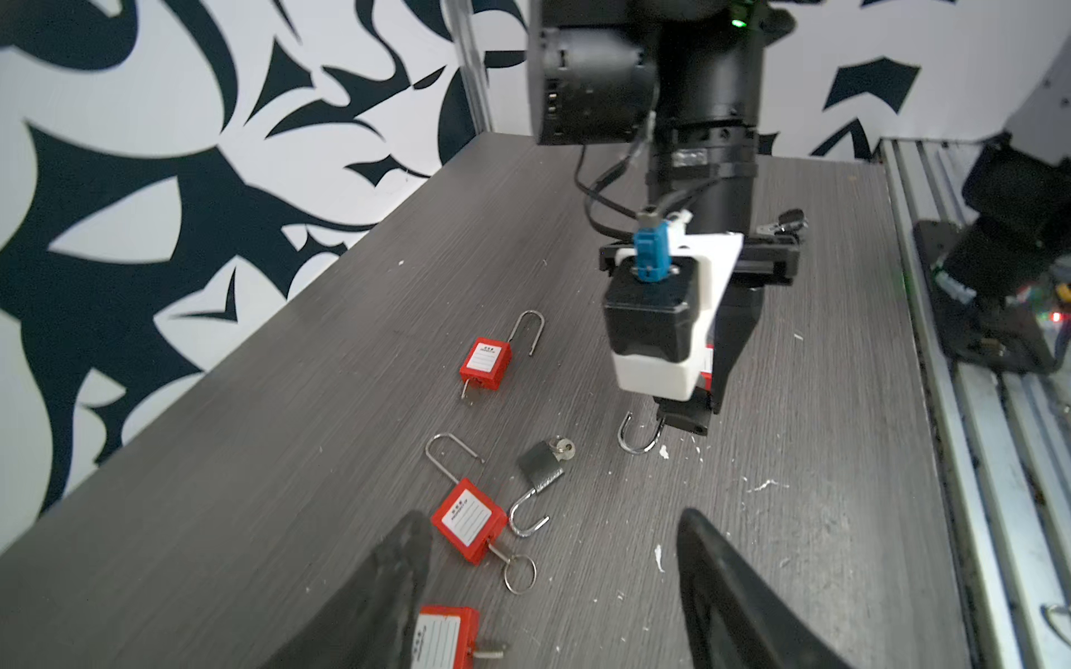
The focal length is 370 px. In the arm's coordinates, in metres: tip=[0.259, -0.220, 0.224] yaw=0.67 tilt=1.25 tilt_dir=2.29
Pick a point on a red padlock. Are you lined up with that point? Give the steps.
Red padlock: pixel (488, 358)
Spot straight below the gripper: (595, 644)
Error right in the picture ≈ -0.087 m
Error up in the picture ≈ 0.213 m
Picture right, in the arm's axes = (cos(yaw), sin(yaw)) = (cos(0.67), sin(0.67)) = (0.784, 0.621)
Picture up, in the arm's axes = (-sin(yaw), cos(yaw)) = (-0.621, 0.784)
Move = error right × picture right + error up × picture up = -0.087 × (0.784, 0.621) + 0.213 × (-0.621, 0.784) = (-0.200, 0.113) m
New position = tip + move = (0.259, -0.220) + (-0.200, 0.113) = (0.059, -0.107) m
Distance to move = √((-0.200)² + 0.113²) = 0.230 m
Lined up (within 0.02 m)? 0.230 ≥ 0.02, so no
